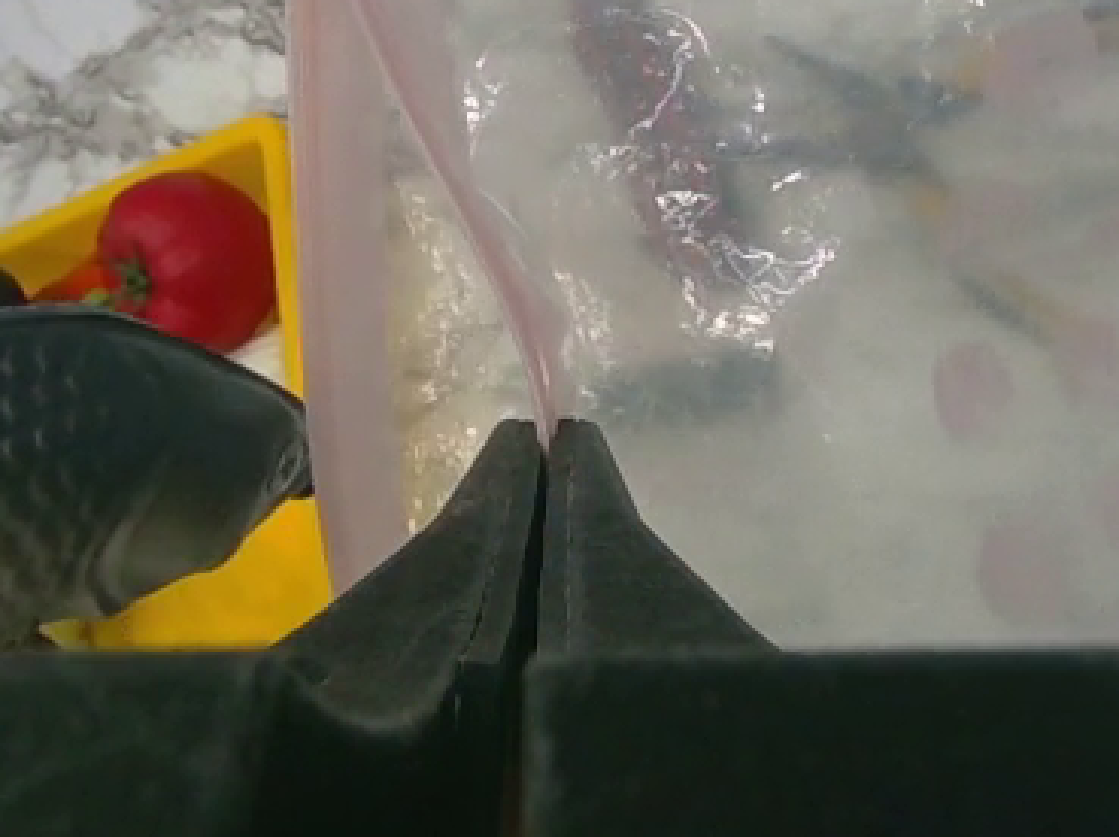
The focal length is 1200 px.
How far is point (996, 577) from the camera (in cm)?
39.5
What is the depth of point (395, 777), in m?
0.046
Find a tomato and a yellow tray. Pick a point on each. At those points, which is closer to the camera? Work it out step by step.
Tomato: at (186, 244), depth ≈ 49.6 cm
Yellow tray: at (268, 589), depth ≈ 55.4 cm
Comparison: 49.6 < 55.4
Answer: tomato
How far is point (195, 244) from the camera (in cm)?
49.7
